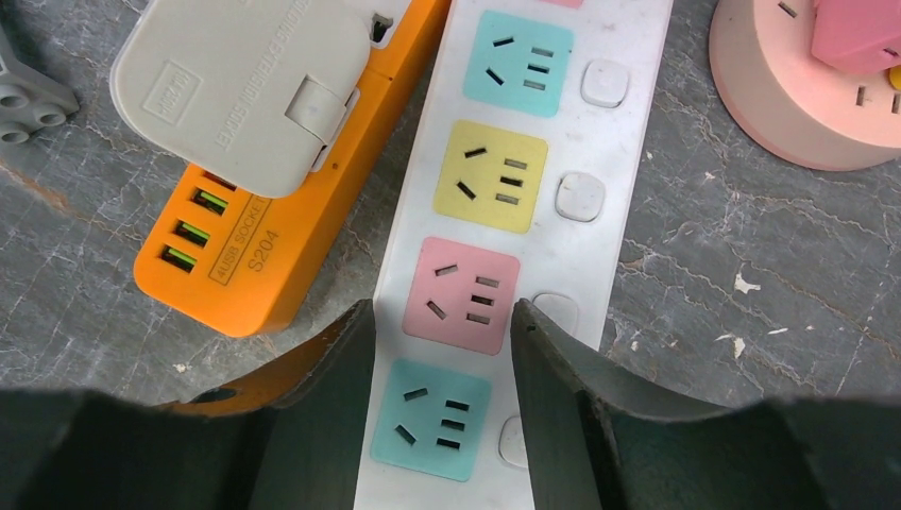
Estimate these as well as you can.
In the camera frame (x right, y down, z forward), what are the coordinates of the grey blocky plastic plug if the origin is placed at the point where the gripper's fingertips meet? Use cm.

(-15.6, -7.6, 2.6)

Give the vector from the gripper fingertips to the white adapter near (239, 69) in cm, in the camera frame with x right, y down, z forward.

(-5.5, -6.8, -2.6)

